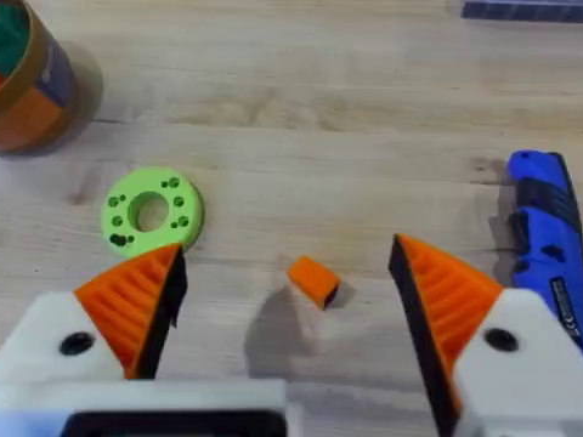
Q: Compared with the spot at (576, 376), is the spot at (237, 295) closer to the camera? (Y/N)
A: N.
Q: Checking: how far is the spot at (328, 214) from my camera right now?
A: 41 centimeters.
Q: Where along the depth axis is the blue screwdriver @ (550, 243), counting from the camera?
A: 35 centimeters.
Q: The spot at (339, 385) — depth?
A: 37 centimeters.
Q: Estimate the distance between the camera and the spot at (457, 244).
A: 39 centimeters.
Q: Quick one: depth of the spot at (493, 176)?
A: 41 centimeters.
